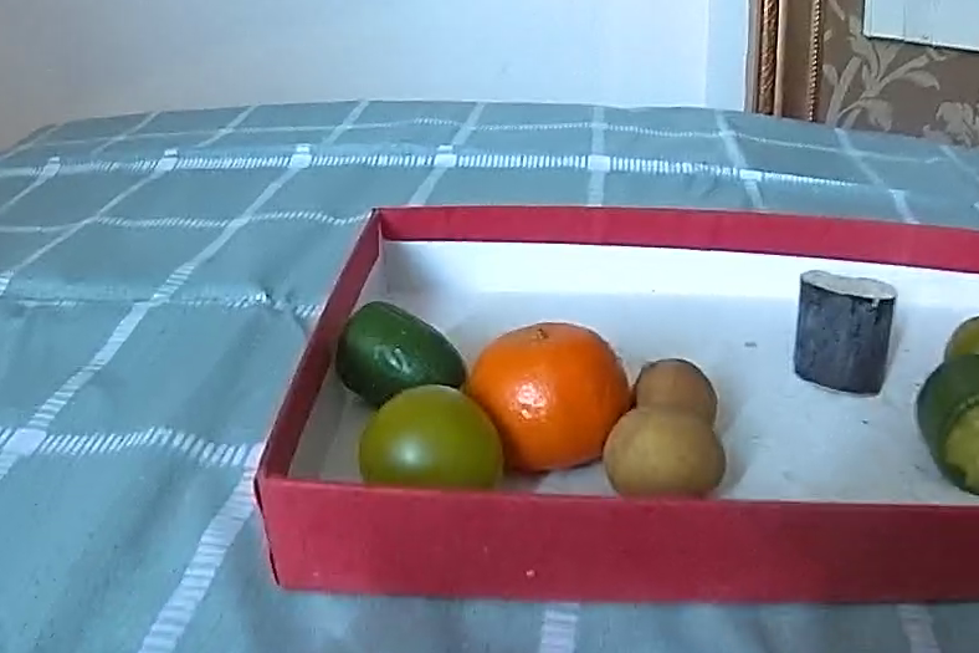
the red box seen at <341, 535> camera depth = 0.21 metres
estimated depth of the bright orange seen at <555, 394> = 0.24 metres
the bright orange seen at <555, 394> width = 0.04 metres
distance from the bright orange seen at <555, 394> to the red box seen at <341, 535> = 0.07 metres
